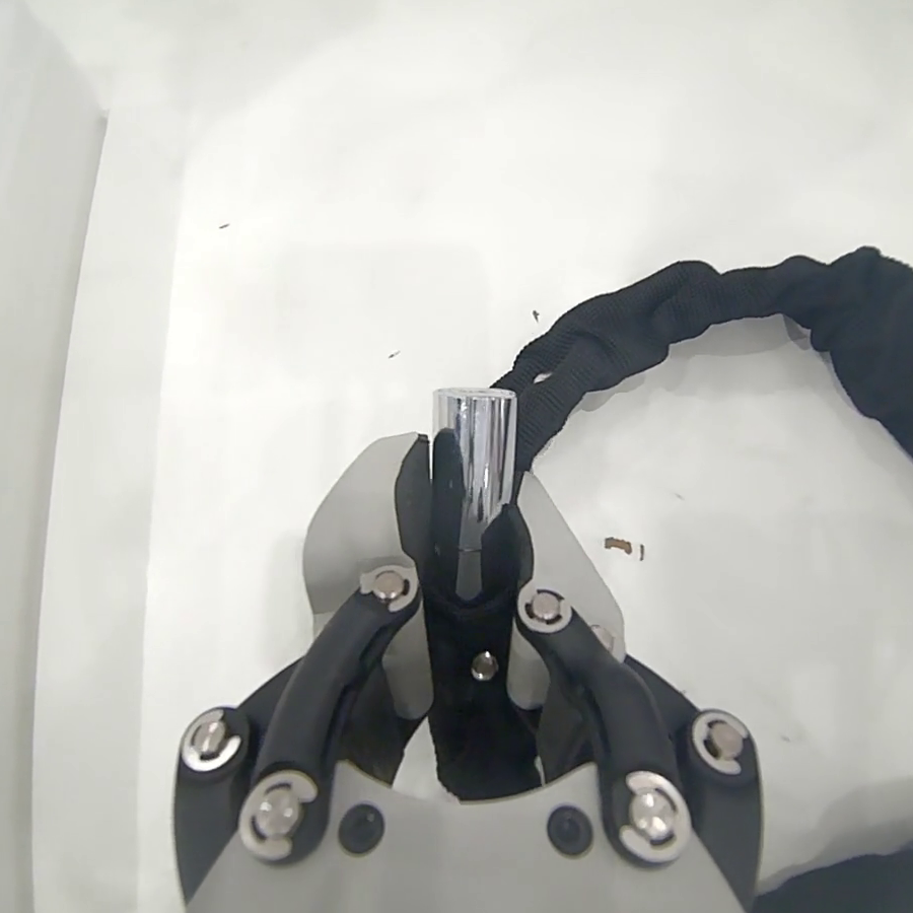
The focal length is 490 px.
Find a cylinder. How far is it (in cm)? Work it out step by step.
Pixel: (472, 466)
Edge pixels: (468, 600), (475, 389)
Apparent size = √((475 - 468)² + (600 - 389)²) = 211 px
True size ≈ 4.6 cm
Depth = focal length · true size / apparent size = 490 · 4.6 / 211 = 10.7 cm
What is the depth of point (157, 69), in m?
0.18
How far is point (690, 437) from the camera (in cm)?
14.7
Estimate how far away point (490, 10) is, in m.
0.18
